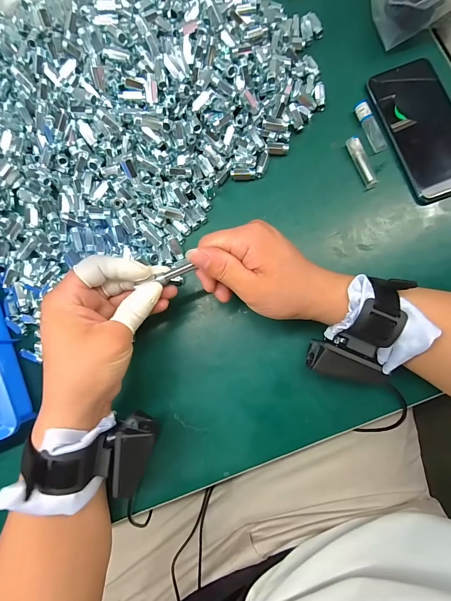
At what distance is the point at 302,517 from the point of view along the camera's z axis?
416 mm

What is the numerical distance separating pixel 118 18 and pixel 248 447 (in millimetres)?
452

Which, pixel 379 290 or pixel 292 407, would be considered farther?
pixel 292 407

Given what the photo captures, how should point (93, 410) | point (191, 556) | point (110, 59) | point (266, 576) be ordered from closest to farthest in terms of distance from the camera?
1. point (93, 410)
2. point (110, 59)
3. point (266, 576)
4. point (191, 556)

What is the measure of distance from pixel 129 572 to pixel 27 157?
0.556 metres

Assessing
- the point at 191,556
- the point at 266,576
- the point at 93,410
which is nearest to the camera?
the point at 93,410

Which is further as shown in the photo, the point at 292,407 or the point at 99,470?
the point at 292,407

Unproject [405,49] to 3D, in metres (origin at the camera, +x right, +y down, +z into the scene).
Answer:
(0.205, -0.286, 0.343)

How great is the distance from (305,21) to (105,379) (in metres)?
0.440

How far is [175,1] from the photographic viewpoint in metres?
0.314

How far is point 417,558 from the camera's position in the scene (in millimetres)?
256

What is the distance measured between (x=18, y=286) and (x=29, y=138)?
17.2 centimetres

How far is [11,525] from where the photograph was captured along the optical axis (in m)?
0.233

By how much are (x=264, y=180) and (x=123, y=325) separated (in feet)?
0.731

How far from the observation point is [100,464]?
247 mm

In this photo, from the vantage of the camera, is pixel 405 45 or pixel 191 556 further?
pixel 191 556

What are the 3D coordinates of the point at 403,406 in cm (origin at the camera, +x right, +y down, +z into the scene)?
(17.2, 10.3, 29.1)

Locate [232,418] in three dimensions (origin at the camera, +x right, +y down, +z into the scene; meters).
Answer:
(0.007, 0.119, 0.301)

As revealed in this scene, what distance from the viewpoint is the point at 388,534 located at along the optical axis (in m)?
0.289

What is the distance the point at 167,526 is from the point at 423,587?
0.324 meters

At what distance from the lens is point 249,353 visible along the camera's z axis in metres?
0.311

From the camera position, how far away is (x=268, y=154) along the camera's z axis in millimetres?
335

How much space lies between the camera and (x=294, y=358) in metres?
0.301
